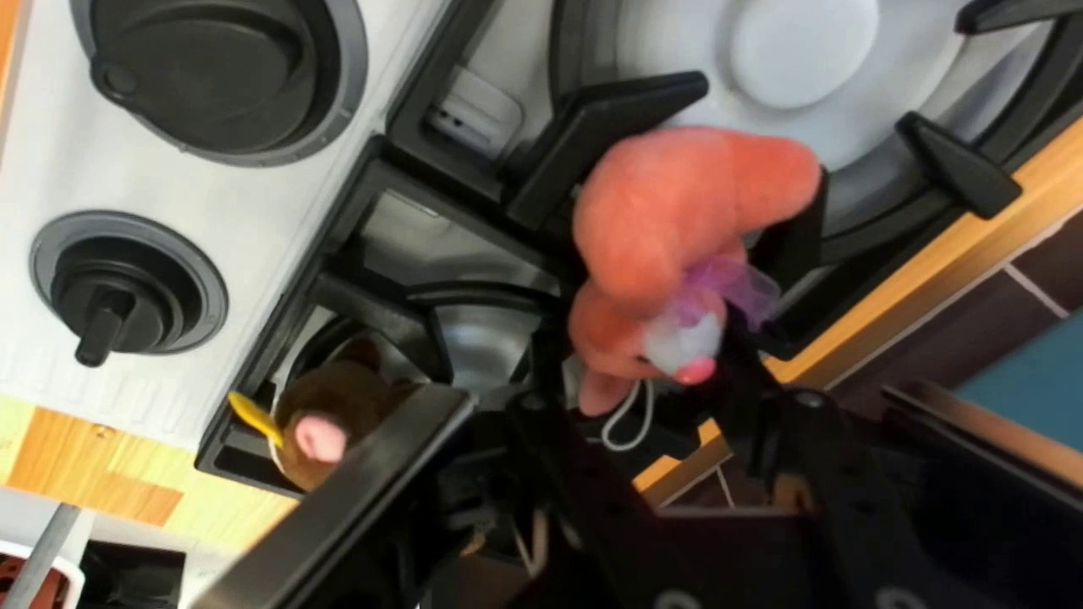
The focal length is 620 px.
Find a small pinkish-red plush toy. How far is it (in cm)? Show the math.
Location: (689, 187)
Edges: (688, 383), (700, 127)
Apparent span = √((700 - 688)² + (383 - 127)²) = 256 px
Physical span ≈ 5.6 cm
Distance from the camera = focal length × physical span / apparent span = 620 × 5.6 / 256 = 13.6 cm
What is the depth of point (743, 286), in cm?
14.1
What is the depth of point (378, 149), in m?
0.144
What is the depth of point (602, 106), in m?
0.130
